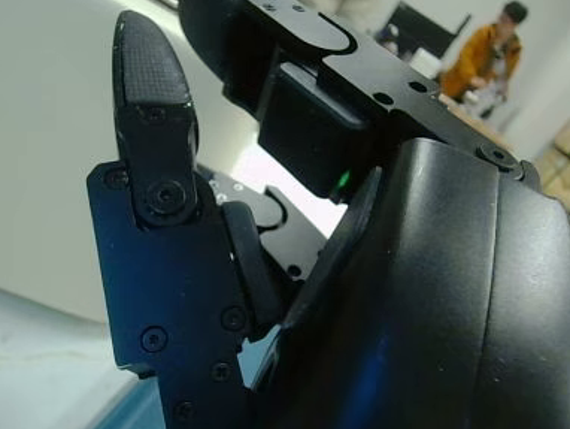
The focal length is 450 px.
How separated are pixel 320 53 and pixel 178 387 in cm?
7.3

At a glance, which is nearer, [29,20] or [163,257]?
[163,257]

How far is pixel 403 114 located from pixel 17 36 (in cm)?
15.6

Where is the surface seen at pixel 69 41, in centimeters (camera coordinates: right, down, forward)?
(-8.2, -6.5, 17.2)

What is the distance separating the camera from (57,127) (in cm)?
18.8

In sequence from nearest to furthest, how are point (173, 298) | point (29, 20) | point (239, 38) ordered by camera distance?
point (173, 298) < point (239, 38) < point (29, 20)

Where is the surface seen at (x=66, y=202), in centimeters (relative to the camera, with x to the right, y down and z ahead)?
(-10.1, -0.5, 20.5)

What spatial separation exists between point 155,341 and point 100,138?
0.14m

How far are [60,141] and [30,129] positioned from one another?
1.2 cm

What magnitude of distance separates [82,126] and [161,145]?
0.421 ft

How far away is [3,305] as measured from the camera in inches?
8.09

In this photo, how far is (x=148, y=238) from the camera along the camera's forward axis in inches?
3.01

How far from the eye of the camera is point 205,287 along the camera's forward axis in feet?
0.25

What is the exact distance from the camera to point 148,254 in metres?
0.08

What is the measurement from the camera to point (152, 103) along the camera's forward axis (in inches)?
3.21

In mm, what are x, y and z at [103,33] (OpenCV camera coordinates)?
(-68, -68, 171)

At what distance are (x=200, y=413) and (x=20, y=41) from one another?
16.6 cm

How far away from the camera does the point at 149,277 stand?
0.07m

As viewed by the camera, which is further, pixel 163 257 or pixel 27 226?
pixel 27 226

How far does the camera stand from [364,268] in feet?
0.20

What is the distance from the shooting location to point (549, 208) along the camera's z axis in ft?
0.25

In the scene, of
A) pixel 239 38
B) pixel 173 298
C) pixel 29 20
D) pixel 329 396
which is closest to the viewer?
pixel 329 396

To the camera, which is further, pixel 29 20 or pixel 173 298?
pixel 29 20
